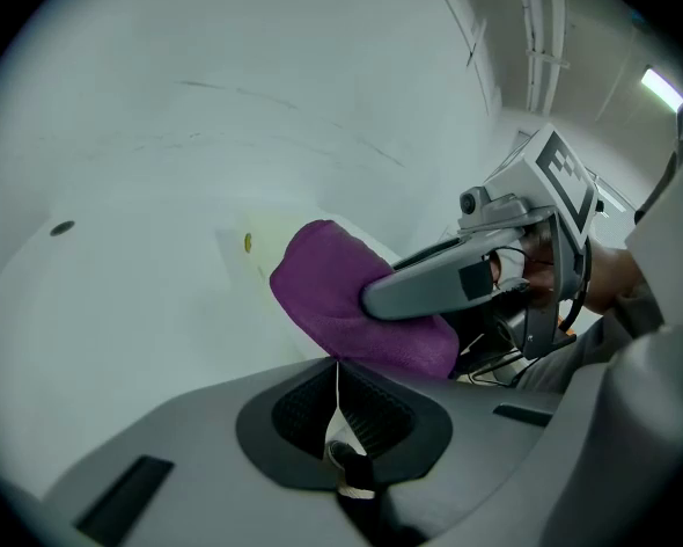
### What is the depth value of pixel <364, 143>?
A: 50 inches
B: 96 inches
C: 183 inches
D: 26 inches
D

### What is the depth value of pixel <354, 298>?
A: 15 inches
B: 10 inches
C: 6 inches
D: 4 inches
D

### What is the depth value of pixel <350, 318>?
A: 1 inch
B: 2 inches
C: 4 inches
C

